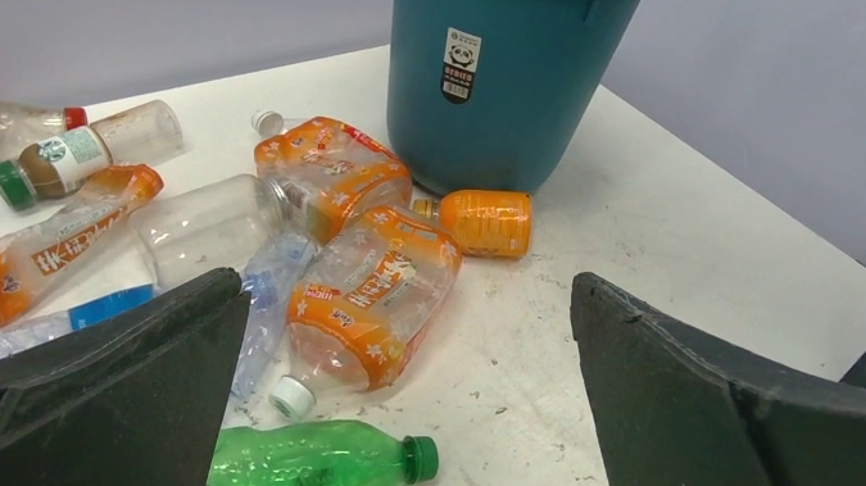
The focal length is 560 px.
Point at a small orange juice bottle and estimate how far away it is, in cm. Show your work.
Pixel: (485, 217)
Edge pixels: (470, 254), (473, 190)
Span in the image = sqrt((473 - 470)**2 + (254 - 190)**2) = 64 px
True span ~ 6.3 cm
Distance from the camera = focal length * true span / span in the image = 560 * 6.3 / 64 = 55.1 cm
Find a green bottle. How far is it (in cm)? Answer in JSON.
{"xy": [308, 468], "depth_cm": 35.2}
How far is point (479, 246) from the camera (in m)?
0.547
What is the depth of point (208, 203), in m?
0.482
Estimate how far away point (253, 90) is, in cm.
71.0
